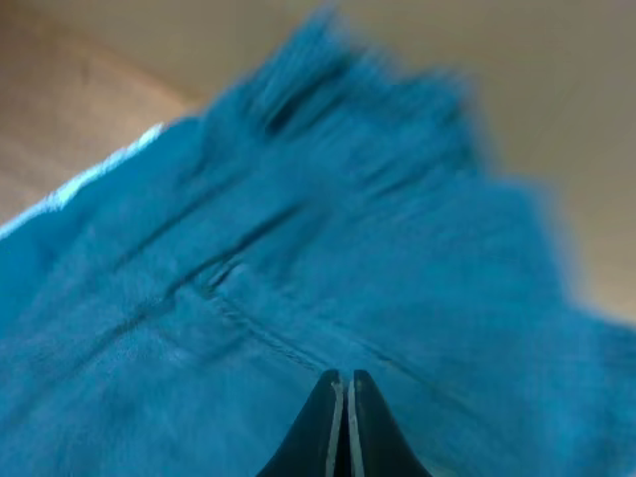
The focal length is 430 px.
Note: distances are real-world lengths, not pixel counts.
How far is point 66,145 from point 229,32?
162 millimetres

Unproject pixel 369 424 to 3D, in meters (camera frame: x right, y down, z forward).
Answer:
(0.008, 0.029, 0.067)

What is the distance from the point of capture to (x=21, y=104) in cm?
35.5

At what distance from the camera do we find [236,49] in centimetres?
30.2

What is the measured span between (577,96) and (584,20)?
1.45 inches

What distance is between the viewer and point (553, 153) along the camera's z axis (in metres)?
0.218

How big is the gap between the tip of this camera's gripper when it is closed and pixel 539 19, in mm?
166

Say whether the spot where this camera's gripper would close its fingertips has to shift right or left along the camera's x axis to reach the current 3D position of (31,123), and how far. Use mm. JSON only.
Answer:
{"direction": "left", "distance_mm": 230}

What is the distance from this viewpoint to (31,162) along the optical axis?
34.0 cm

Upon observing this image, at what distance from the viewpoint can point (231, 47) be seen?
0.302 meters

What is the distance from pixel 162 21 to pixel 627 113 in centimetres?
29.8

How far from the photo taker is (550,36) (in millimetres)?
169

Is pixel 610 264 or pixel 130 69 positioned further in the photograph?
pixel 130 69

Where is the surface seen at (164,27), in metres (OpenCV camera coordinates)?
(-0.110, -0.152, 0.317)

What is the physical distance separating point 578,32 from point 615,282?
19.5cm

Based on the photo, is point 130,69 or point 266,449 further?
point 130,69

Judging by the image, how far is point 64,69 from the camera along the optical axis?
37.0 centimetres

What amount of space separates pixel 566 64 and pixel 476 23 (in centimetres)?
4.3

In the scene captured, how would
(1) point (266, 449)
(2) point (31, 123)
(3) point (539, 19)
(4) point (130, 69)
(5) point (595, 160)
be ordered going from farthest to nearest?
(4) point (130, 69)
(2) point (31, 123)
(1) point (266, 449)
(5) point (595, 160)
(3) point (539, 19)

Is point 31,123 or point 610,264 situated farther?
point 31,123

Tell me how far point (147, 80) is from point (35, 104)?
0.284 ft

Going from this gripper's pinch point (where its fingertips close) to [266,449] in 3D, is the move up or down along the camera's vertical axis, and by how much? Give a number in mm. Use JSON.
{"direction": "down", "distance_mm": 86}

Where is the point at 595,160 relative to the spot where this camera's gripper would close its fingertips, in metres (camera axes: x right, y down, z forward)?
(0.134, -0.073, 0.112)

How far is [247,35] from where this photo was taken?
28.6 centimetres

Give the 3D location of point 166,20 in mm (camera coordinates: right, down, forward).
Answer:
(-107, -154, 311)

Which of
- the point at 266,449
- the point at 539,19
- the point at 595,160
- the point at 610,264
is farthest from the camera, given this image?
the point at 610,264

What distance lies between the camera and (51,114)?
0.355 m
